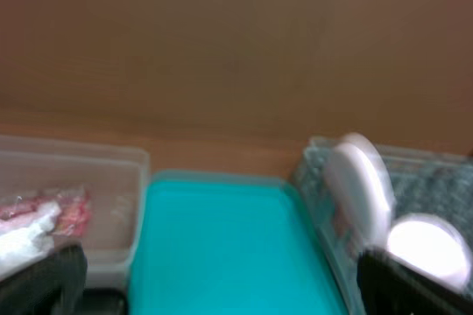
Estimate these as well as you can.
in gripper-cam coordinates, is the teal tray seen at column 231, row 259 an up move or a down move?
Down in the wrist-cam view.
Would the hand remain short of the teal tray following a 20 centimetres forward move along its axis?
yes
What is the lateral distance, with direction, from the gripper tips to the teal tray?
For the teal tray: 1.3 centimetres right.
